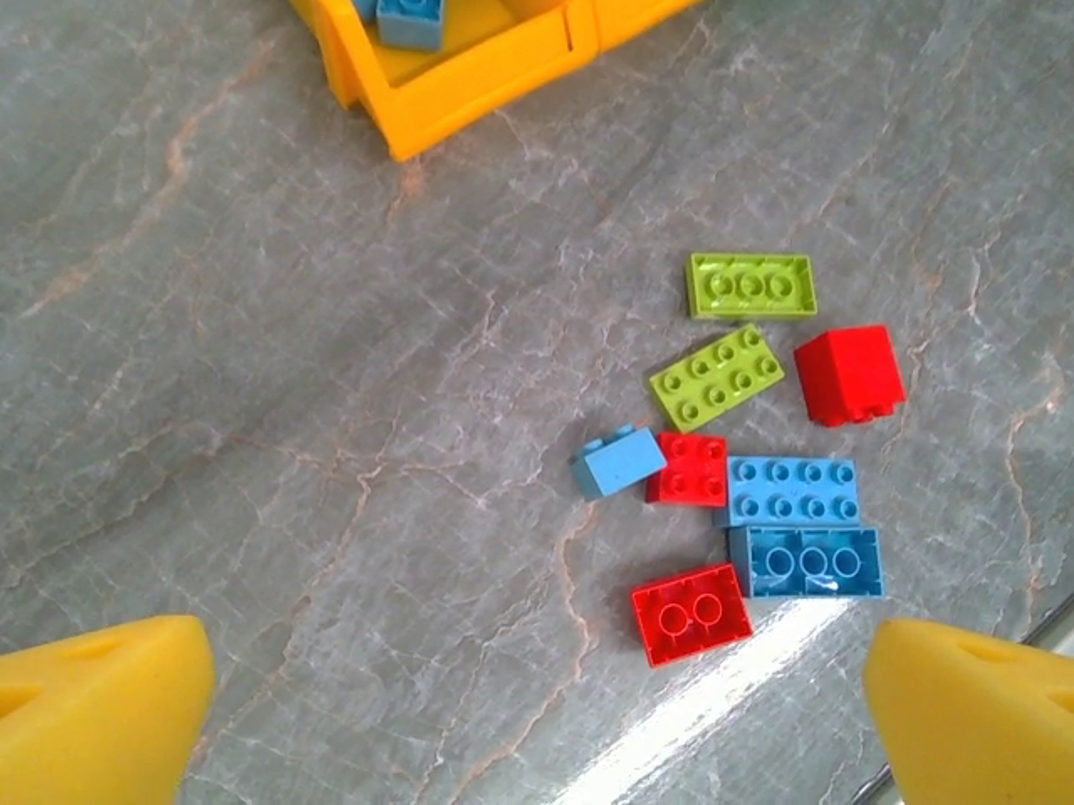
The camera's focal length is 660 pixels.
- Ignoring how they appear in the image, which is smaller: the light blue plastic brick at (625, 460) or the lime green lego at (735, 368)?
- the light blue plastic brick
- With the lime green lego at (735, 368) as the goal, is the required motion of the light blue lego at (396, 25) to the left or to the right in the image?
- right
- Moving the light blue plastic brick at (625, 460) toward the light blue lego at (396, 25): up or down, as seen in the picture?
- up
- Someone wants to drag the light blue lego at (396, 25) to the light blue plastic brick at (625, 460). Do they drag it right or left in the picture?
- right
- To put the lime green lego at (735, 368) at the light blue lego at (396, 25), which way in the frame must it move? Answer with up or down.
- up
